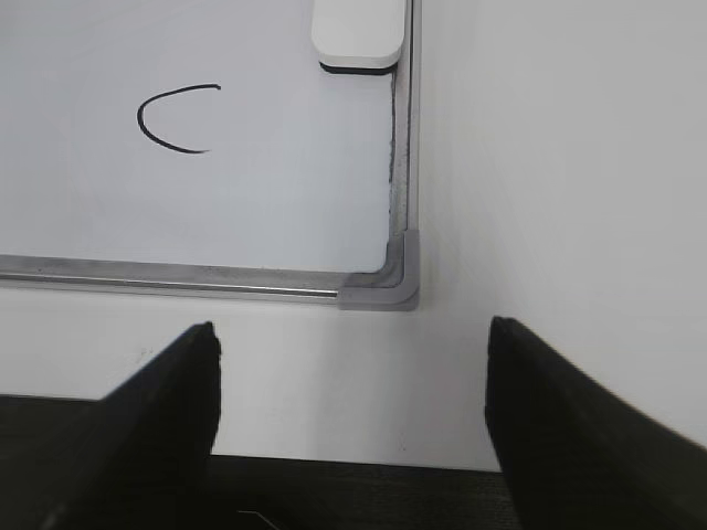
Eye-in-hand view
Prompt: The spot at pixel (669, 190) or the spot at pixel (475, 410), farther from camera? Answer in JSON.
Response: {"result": "spot at pixel (669, 190)"}

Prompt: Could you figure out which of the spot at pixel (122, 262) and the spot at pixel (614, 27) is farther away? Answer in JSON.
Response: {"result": "spot at pixel (614, 27)"}

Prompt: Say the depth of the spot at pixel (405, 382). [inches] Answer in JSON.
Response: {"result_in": 11.7}

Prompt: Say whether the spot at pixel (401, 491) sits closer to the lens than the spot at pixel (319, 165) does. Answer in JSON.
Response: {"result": true}

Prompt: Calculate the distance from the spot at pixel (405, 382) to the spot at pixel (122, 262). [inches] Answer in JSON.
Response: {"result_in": 7.1}

